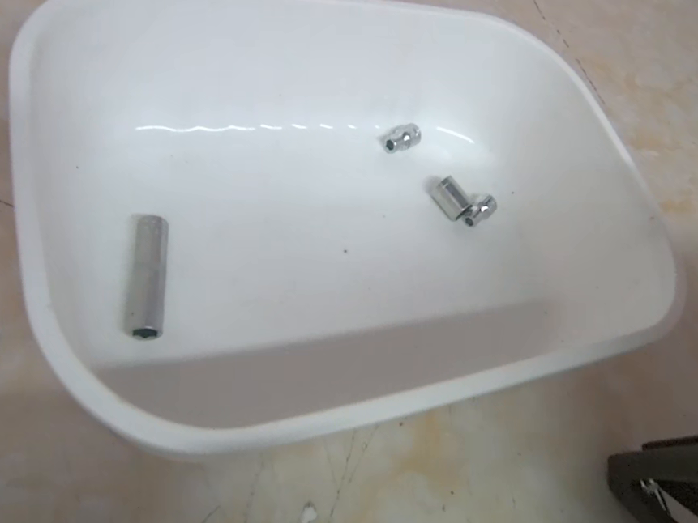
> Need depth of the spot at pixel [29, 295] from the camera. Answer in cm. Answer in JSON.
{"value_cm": 13.1}
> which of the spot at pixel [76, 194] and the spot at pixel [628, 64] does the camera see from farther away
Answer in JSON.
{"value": "spot at pixel [628, 64]"}
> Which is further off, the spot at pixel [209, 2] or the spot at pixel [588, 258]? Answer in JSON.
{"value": "spot at pixel [588, 258]"}
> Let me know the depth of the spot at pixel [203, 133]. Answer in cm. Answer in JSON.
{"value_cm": 25.0}
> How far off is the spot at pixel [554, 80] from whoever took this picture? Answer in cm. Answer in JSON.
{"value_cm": 27.7}
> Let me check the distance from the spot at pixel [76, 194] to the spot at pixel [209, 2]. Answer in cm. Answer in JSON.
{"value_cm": 8.7}
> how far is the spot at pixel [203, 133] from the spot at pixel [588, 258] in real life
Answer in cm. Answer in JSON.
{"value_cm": 19.3}
